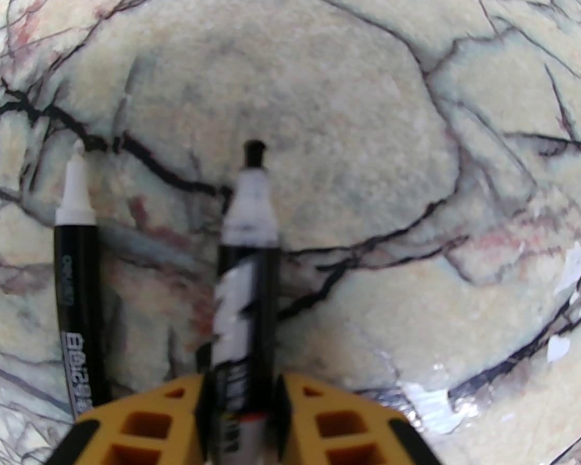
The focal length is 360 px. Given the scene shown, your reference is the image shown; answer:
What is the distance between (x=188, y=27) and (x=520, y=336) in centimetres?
15.3

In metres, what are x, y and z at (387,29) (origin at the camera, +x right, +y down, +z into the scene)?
(0.034, -0.065, 0.098)

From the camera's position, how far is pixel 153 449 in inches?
2.13

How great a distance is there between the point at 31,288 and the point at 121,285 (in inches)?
1.54

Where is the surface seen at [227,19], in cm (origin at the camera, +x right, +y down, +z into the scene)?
(-1.9, -7.0, 9.9)

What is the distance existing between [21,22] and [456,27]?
0.607 feet

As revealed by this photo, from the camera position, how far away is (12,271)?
0.097 meters

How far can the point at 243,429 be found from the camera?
0.078m

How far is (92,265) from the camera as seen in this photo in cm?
8.7

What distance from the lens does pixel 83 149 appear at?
9.8 centimetres

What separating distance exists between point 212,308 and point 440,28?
0.119 m

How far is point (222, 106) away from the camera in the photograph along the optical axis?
0.320ft

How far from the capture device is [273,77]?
0.098 m

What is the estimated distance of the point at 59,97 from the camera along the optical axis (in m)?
0.098

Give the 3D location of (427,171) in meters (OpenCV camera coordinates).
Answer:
(0.041, -0.017, 0.097)

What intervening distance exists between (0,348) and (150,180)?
3.77 inches

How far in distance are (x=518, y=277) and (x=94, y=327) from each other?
0.432ft

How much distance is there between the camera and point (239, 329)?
0.249 feet
